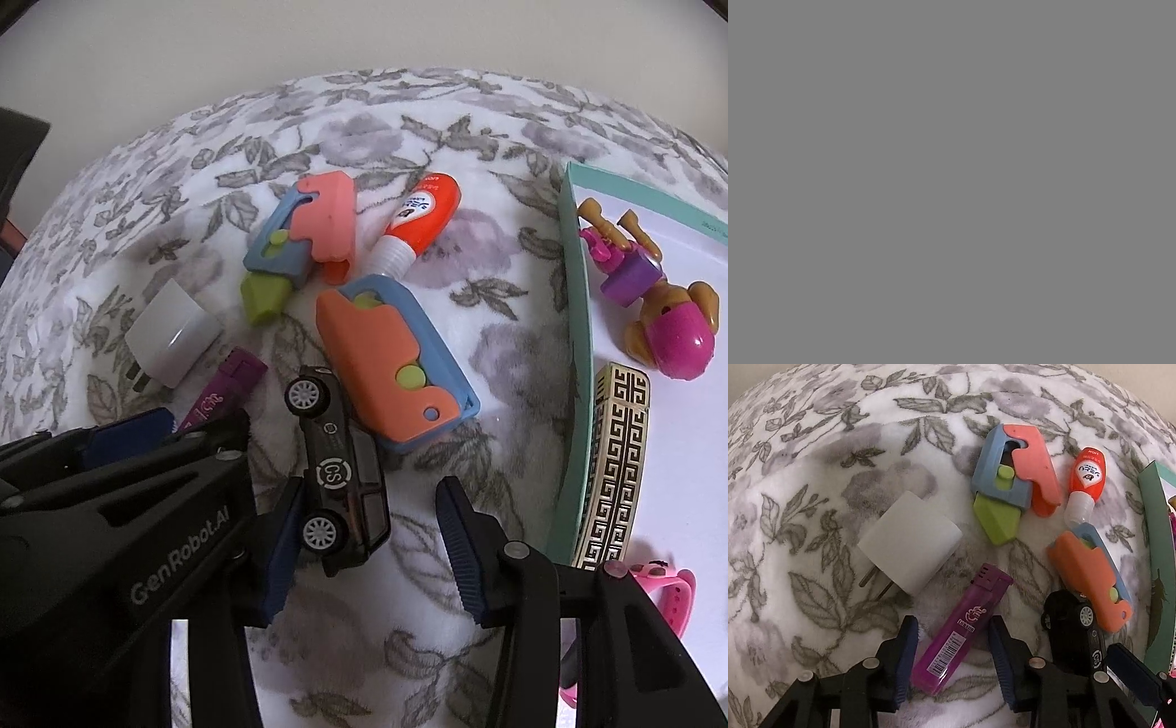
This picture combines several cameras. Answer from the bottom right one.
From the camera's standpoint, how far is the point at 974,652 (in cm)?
11.6

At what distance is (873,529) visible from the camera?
0.113 meters

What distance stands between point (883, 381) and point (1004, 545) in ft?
0.761

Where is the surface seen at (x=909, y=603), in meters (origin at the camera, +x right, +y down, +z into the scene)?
(-0.025, 0.033, 0.125)

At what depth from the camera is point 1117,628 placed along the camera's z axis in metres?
0.098

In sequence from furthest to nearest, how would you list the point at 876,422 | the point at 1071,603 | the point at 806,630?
the point at 876,422
the point at 806,630
the point at 1071,603

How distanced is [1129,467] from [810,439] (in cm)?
32.0

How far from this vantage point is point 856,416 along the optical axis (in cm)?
17.7

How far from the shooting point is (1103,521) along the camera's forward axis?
142 mm

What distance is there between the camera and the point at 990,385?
0.186 m

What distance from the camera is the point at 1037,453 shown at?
13.6 cm

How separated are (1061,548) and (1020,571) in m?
0.029

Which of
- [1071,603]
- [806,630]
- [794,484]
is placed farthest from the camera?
[794,484]

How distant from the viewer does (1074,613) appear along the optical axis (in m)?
0.094

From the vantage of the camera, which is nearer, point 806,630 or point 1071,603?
point 1071,603

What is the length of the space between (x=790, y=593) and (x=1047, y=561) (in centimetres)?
17.8

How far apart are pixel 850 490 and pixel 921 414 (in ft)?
0.304

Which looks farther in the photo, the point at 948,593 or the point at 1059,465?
the point at 1059,465

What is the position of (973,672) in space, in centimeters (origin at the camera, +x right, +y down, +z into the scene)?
(1.3, 7.2, 11.2)

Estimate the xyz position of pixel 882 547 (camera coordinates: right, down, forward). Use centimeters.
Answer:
(-3.5, 0.0, 10.9)

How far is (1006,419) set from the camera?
0.170 m

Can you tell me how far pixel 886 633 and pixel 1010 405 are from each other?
217 millimetres
